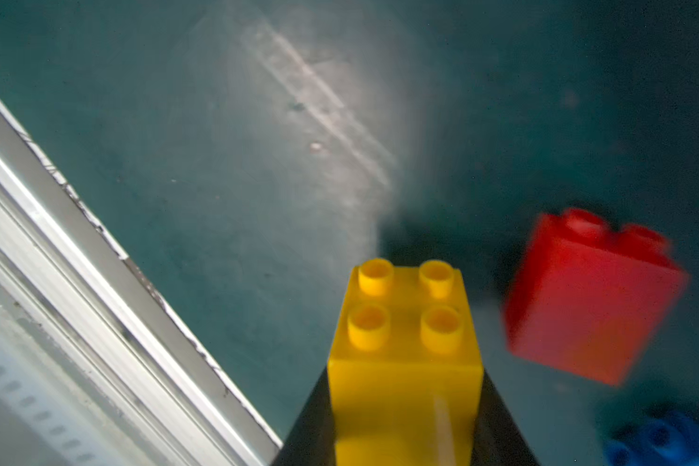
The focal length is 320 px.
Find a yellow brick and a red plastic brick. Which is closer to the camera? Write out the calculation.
Yellow brick: at (403, 366), depth: about 6.5 cm
Red plastic brick: at (597, 288), depth: about 8.5 cm
Compare the depths: 6.5 < 8.5
Closer: yellow brick
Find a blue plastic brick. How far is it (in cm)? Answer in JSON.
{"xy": [669, 458], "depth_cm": 10.6}
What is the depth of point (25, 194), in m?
0.13
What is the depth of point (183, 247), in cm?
12.3
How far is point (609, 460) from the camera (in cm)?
11.8
